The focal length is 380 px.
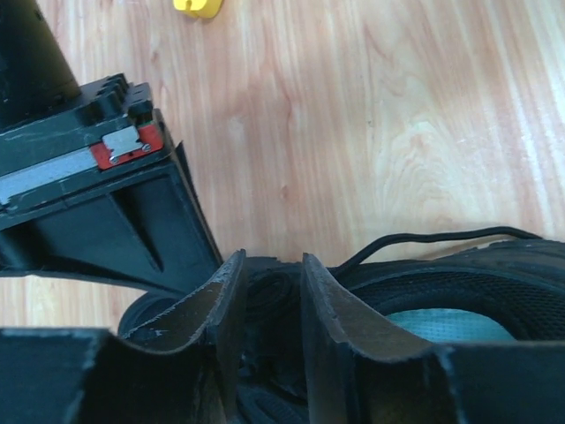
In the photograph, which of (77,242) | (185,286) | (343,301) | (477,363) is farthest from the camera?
(185,286)

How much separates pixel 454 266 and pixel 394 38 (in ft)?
0.533

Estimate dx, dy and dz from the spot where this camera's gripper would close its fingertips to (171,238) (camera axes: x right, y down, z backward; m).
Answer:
(-0.040, -0.009, 0.000)

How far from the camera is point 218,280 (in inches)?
4.31

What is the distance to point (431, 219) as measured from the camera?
0.716ft

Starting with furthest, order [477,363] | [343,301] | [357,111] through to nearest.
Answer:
[357,111]
[343,301]
[477,363]

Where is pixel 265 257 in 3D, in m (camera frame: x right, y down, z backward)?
(-0.012, 0.031, -0.261)

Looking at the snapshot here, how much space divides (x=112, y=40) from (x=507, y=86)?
13.41 inches

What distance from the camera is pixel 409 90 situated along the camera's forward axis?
0.230m

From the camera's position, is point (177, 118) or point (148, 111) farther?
point (177, 118)

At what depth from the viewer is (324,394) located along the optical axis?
8.3 centimetres

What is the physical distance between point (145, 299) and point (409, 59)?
220mm

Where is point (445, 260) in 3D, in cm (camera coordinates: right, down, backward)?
(6.1, 1.8, -14.3)

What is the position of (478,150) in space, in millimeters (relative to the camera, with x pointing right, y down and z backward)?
(107, -34, -210)

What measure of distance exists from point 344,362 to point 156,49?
34.3 cm

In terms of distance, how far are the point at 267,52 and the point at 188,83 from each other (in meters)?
0.075

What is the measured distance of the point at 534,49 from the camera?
20.1cm

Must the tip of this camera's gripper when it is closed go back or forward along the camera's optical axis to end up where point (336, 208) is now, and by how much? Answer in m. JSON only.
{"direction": "forward", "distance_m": 0.096}

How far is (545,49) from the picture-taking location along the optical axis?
0.199 metres

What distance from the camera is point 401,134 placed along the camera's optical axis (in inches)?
9.06

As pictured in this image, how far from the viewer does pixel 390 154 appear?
23.2 centimetres

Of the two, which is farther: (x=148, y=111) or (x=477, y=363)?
(x=148, y=111)

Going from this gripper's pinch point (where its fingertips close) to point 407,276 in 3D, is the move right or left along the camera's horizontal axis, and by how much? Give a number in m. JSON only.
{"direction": "right", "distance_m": 0.049}

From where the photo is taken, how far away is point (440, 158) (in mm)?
219

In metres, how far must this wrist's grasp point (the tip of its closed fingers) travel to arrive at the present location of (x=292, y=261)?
0.108

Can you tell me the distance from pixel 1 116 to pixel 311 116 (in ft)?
0.614
